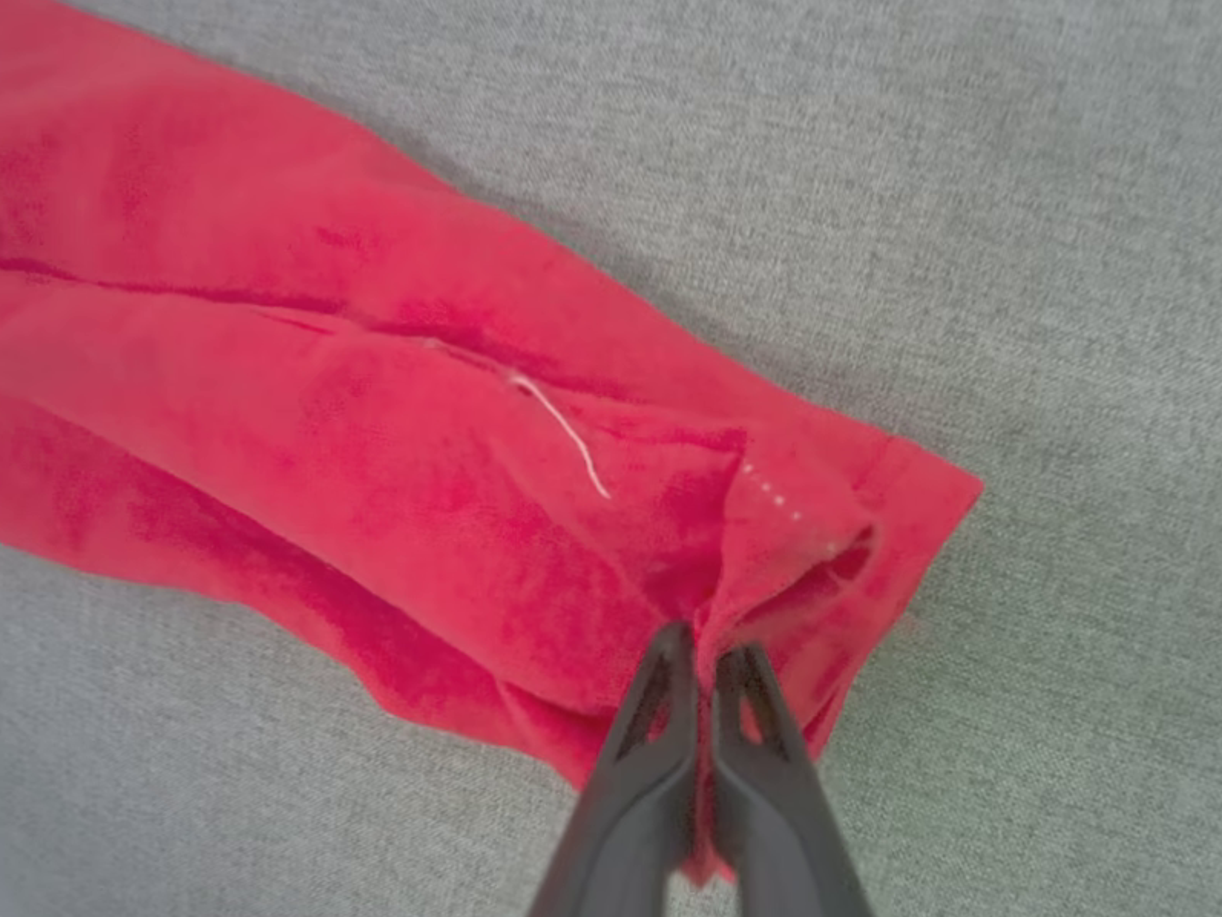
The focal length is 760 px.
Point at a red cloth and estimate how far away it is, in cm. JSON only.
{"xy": [180, 353], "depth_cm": 14.7}
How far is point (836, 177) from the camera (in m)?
0.15
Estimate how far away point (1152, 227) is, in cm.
14.1
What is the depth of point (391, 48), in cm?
16.3
